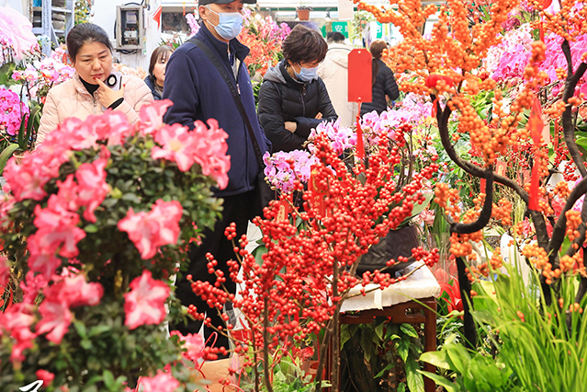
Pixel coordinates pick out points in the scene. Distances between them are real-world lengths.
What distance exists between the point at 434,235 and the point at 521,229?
71 centimetres

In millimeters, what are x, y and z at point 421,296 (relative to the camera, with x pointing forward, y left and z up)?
(2063, -402, -316)

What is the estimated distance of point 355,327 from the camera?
93.4 inches

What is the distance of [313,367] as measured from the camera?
193cm

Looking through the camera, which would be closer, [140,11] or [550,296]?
[550,296]

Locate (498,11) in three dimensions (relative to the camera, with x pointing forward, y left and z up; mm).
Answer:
(1162, -366, 329)

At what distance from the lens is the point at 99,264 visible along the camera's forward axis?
0.85 m

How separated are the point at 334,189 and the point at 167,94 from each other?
1506mm

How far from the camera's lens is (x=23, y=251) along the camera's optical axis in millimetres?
930

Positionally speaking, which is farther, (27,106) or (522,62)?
(27,106)

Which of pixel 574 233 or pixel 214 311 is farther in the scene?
pixel 214 311

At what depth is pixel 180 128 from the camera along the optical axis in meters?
0.89

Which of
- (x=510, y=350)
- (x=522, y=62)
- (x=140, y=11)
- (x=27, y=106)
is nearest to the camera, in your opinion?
(x=510, y=350)

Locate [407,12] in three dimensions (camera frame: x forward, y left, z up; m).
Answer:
(1.27, -0.22, 0.35)

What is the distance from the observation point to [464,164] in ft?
4.06

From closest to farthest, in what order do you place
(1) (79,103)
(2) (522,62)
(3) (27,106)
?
(2) (522,62) < (1) (79,103) < (3) (27,106)

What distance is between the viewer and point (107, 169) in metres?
0.85

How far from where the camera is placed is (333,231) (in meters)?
1.29

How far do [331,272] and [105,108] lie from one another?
177 centimetres

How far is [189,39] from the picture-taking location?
9.04ft

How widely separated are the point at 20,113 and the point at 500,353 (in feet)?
11.4

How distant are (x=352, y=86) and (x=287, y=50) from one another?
4.49 ft

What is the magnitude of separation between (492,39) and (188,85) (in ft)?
5.49
